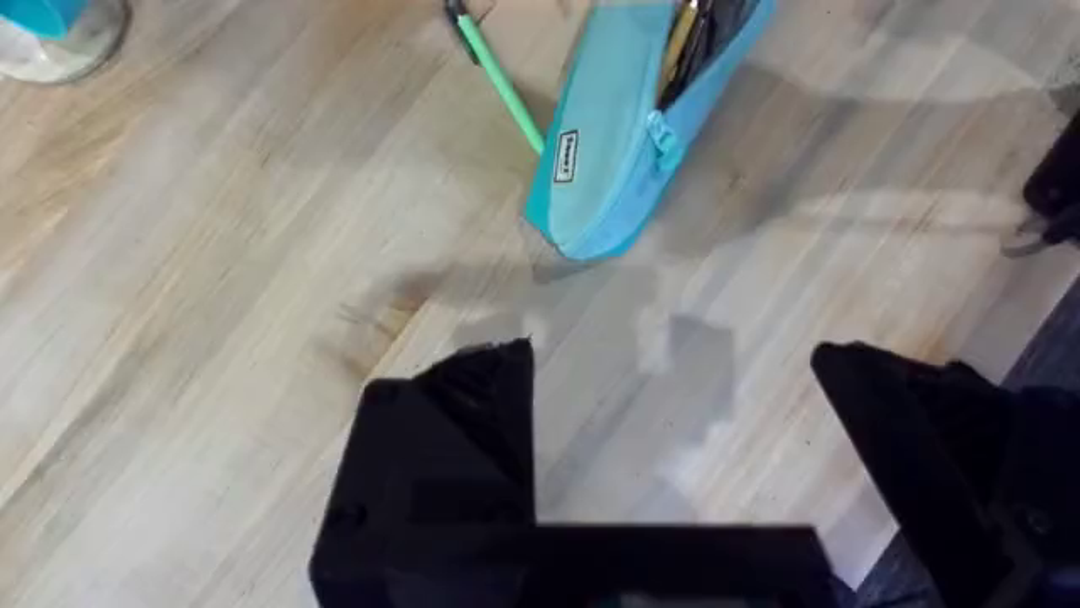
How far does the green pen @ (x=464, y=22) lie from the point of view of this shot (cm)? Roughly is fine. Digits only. 42
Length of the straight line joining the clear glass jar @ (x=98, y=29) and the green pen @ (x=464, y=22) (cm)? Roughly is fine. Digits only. 24
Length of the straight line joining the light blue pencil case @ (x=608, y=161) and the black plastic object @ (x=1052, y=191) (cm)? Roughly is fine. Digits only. 33
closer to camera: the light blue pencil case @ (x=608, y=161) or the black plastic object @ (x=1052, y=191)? light blue pencil case
